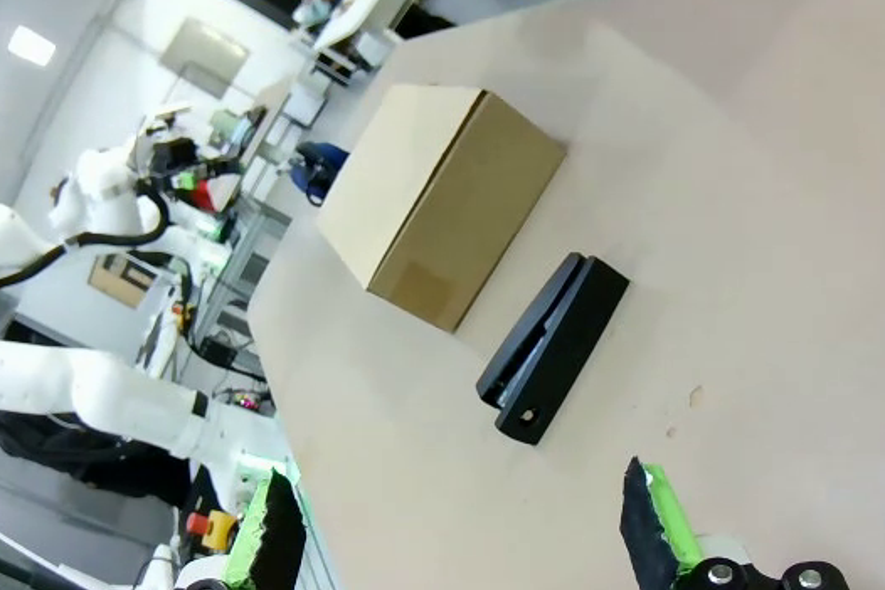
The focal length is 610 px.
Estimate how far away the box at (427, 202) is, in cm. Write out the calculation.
Real size ≈ 17.8 cm
Opposite edges: (372, 291), (492, 97)
Apparent size = √((492 - 372)² + (291 - 97)²) = 228 px
Depth = focal length · real size / apparent size = 610 · 17.8 / 228 = 47.6 cm
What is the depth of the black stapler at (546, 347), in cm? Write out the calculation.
Real size ≈ 11.8 cm
Opposite edges: (498, 428), (598, 261)
Apparent size = √((598 - 498)² + (428 - 261)²) = 195 px
Depth = focal length · real size / apparent size = 610 · 11.8 / 195 = 36.9 cm
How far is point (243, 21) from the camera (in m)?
5.324
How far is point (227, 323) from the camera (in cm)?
261.6
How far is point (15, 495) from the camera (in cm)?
341.4
